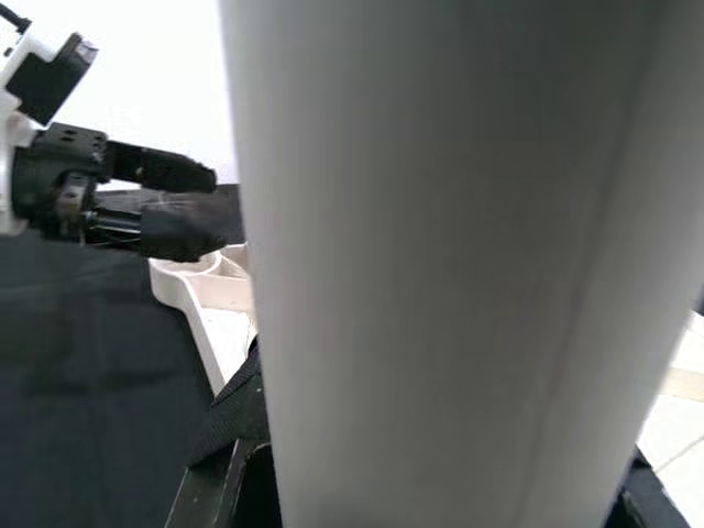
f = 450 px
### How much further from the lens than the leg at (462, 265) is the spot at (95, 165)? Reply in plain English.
Something like 8.7 inches.

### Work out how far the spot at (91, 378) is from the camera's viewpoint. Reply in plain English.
That's 11.2 inches.

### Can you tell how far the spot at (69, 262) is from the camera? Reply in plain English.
14.6 inches, roughly.

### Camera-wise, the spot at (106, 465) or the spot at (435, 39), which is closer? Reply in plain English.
The spot at (435, 39) is nearer the lens.

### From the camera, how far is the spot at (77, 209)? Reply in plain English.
Around 10.2 inches.

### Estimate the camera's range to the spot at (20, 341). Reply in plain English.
Approximately 11.7 inches.

